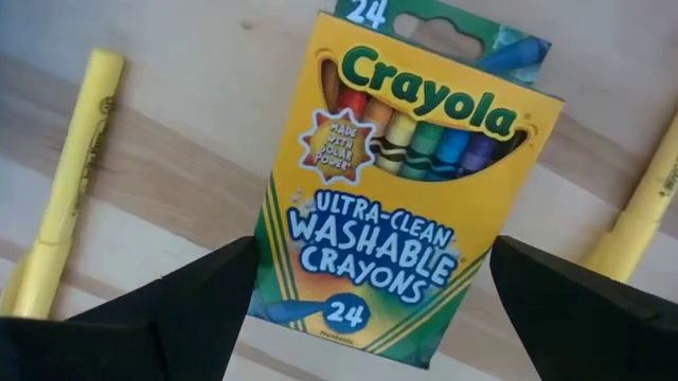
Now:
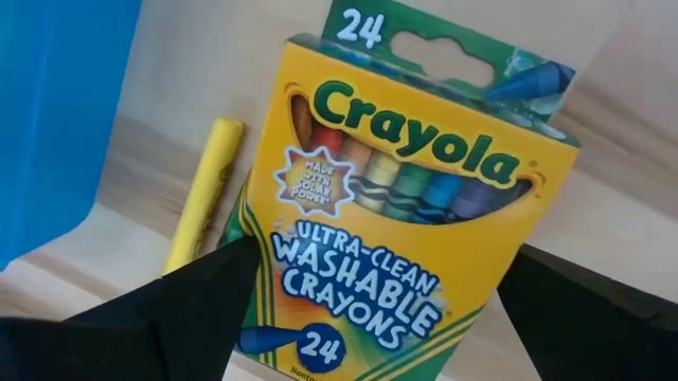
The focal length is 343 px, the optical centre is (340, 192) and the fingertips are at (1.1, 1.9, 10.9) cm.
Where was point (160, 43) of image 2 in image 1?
out of view
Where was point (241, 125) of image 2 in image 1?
[121, 57]
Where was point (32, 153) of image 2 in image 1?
out of view
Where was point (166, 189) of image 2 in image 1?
[48, 127]
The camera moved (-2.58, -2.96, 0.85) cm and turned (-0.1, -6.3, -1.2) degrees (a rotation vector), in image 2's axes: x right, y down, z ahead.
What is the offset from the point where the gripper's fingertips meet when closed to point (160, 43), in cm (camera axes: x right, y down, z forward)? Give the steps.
Match in image 1: out of view, so can't triangulate
Depth ≈ 10.7 cm
Right of the camera = (x - centre x) × depth / focal length = (160 - 340) × 10.7 / 343 = -5.6 cm
Down from the camera = (y - centre y) × depth / focal length = (43 - 192) × 10.7 / 343 = -4.6 cm
From the fingertips = (right, down, depth) - fingertips = (-5.6, -4.6, 10.7) - (1.1, 1.9, 10.9) = (-6.7, -6.5, -0.2) cm
Between the fingers? no
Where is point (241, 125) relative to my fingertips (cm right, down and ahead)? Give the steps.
Match in image 1: (121, 57)
Lens distortion: small
Without the rotation = (121, 57) rotated by (0.1, 6.3, 1.2) degrees = (173, 60)
Parallax in x = 173 - 241 = -68 px
Pixels from centre = 173 - 340 = -167 px
Depth = (focal length × move right - pixels from centre × move ahead) / parallax = (343 × (-2.58) - (-167) × 0.85) / (-68) = (-884.94 - (-141.95)) / (-68) = -742.99 / (-68) = 10.9 cm
Right of the camera = (x - centre x) × depth / focal length = (241 - 340) × 10.9 / 343 = -3.1 cm
Down from the camera = (y - centre y) × depth / focal length = (125 - 192) × 10.9 / 343 = -2.1 cm
From the fingertips = (right, down, depth) - fingertips = (-3.1, -2.1, 10.9) - (1.1, 1.9, 10.9) = (-4.2, -4.0, 0.0) cm
Between the fingers? no
